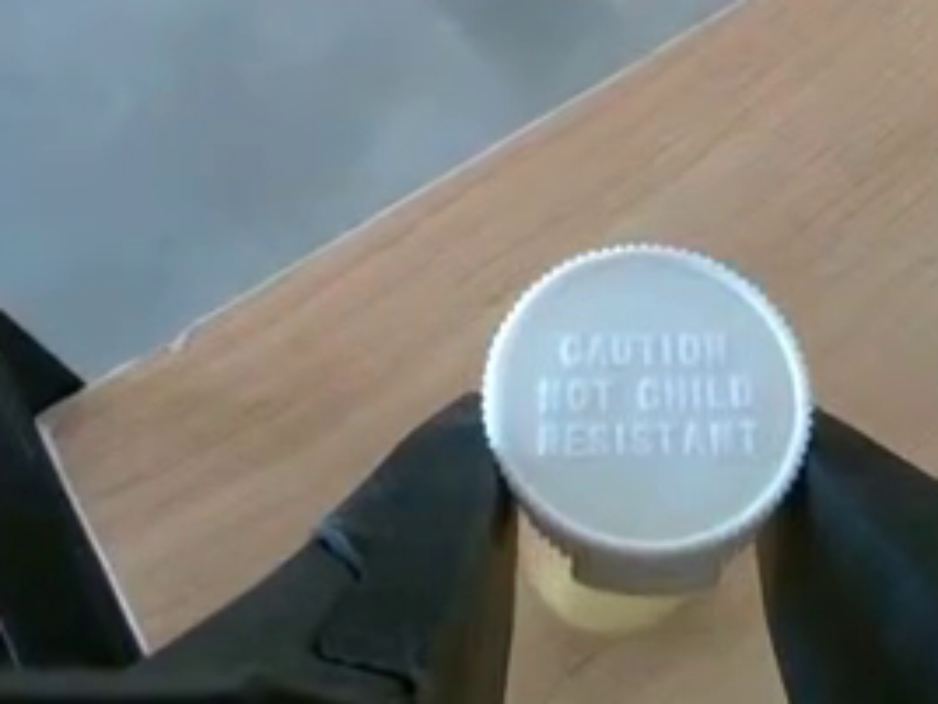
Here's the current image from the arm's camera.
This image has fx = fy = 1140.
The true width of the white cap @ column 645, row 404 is 27 millimeters.
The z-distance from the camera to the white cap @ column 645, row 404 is 93 millimeters.
